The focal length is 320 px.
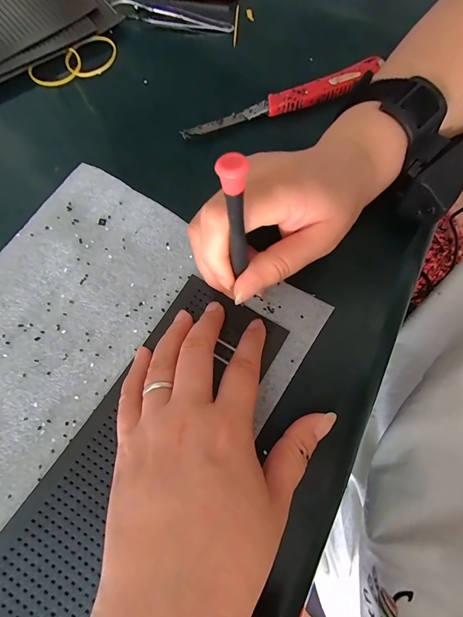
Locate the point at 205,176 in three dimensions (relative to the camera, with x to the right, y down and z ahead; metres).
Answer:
(-0.030, -0.158, 0.381)

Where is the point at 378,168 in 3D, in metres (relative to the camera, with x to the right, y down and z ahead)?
(0.094, -0.089, 0.204)

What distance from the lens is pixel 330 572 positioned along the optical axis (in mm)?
376

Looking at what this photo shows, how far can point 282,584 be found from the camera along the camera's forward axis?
0.179 m

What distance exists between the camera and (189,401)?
15.9 centimetres

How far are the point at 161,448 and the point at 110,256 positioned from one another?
0.150 metres

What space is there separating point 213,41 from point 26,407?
1.196 feet

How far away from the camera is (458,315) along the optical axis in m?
0.259

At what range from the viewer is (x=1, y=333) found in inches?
8.74

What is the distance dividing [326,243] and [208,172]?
0.245 m

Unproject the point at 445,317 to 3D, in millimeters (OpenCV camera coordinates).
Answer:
(177, 8, 266)

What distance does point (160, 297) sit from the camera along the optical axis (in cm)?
23.4

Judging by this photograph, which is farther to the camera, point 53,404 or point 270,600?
point 53,404

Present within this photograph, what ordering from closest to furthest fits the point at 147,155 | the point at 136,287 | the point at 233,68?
the point at 136,287
the point at 233,68
the point at 147,155

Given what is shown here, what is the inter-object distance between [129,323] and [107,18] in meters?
0.306

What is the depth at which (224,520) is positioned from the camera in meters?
0.131

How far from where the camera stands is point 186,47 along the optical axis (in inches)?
12.57

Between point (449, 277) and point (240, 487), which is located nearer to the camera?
point (240, 487)

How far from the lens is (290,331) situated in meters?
0.224

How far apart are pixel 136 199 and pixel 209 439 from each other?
19.2 centimetres

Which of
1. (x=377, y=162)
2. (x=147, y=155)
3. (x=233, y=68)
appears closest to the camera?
(x=377, y=162)

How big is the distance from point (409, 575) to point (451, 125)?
11.60 inches
